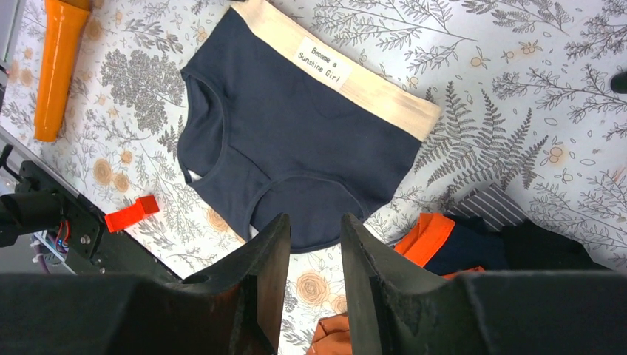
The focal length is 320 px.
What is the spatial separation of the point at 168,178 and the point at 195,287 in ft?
1.333

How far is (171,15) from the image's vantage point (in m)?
0.405

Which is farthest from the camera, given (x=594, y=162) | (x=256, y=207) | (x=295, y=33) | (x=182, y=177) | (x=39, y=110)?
(x=39, y=110)

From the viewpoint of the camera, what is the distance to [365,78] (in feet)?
1.056

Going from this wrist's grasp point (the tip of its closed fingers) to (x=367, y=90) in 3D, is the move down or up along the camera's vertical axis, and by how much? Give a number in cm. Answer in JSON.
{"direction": "up", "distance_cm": 10.9}

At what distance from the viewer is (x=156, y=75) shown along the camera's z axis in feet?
1.385

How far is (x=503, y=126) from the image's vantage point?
290mm

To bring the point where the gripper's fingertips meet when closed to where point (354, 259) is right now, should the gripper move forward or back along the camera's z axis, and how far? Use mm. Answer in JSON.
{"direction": "back", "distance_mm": 52}

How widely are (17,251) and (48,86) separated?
0.321 meters

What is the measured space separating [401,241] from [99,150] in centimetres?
45.0

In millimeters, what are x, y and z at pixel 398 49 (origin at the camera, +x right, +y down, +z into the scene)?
(81, -130, 315)

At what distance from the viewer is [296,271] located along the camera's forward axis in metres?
0.377

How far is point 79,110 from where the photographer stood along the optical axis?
48.0 centimetres

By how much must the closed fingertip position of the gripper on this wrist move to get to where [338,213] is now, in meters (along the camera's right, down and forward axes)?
(0.024, 0.017, 0.201)

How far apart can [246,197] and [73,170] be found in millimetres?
320

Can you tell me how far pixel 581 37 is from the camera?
0.264 metres

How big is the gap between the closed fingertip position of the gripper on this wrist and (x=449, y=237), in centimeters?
17.2

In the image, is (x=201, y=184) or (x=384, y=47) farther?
(x=201, y=184)

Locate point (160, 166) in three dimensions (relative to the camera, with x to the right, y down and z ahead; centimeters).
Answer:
(-21.3, -2.1, 43.4)

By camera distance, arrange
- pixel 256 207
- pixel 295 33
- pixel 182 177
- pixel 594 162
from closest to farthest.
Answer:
pixel 594 162 < pixel 295 33 < pixel 256 207 < pixel 182 177

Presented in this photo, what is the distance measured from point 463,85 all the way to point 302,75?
16.2 centimetres

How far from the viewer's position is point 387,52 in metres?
0.319

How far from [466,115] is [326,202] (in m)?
0.165

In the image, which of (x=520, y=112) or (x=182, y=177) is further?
(x=182, y=177)

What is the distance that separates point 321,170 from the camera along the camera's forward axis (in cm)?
35.1

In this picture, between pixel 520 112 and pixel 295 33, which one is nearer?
pixel 520 112

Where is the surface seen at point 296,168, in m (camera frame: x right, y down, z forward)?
(-0.023, -0.014, 0.361)
